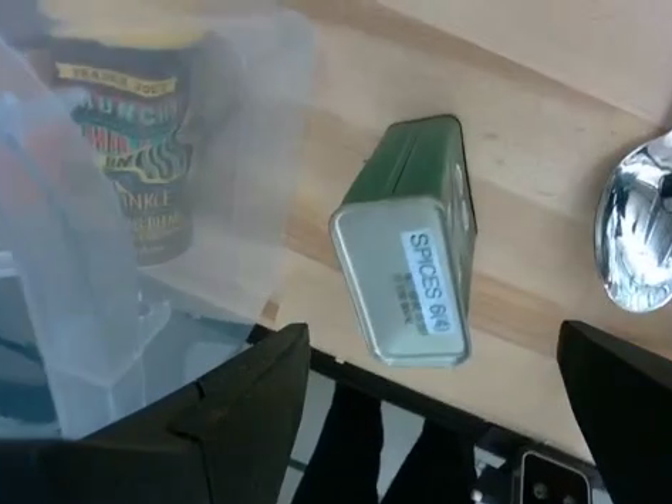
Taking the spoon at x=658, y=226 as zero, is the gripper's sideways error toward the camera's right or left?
Left
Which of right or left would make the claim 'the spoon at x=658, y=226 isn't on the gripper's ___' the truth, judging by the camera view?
Left
